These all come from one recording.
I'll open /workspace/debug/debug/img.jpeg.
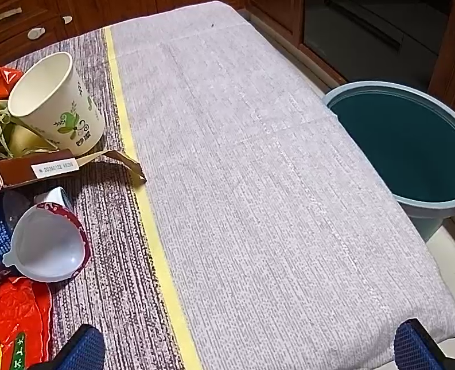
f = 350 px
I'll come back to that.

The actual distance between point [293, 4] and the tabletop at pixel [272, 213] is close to 1146 mm.
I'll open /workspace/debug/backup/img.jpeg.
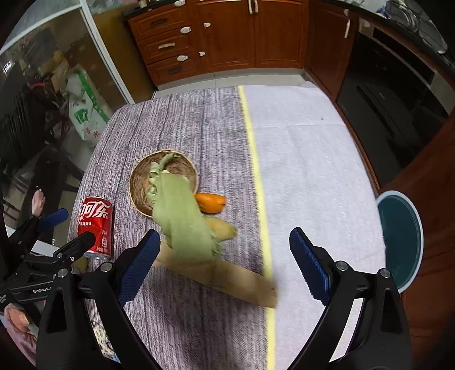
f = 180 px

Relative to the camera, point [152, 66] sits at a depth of 1043 mm.
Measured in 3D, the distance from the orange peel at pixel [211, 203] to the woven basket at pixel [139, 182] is 120 mm.
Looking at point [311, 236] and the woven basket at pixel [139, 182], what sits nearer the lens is point [311, 236].
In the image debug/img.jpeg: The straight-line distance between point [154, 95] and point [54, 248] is 222 mm.
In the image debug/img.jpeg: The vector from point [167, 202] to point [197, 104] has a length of 132 mm.
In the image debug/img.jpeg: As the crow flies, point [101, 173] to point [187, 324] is 170 mm.
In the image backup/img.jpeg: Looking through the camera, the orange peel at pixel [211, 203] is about 223 mm away.
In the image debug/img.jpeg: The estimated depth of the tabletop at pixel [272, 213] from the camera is 270 mm.
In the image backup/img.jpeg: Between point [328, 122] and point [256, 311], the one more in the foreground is point [256, 311].
